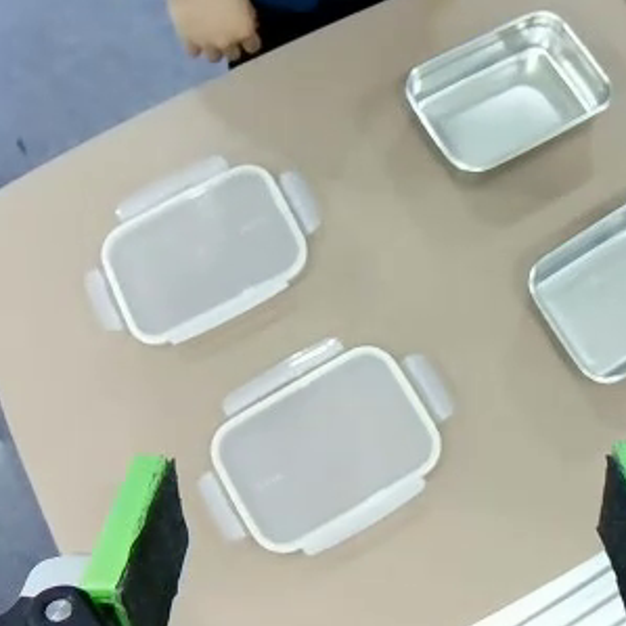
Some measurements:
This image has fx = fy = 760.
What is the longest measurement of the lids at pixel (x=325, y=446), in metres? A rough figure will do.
Roughly 0.24 m.

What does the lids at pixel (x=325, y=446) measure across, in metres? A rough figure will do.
Roughly 0.17 m.

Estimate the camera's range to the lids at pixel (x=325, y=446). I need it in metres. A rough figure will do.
Roughly 0.66 m.

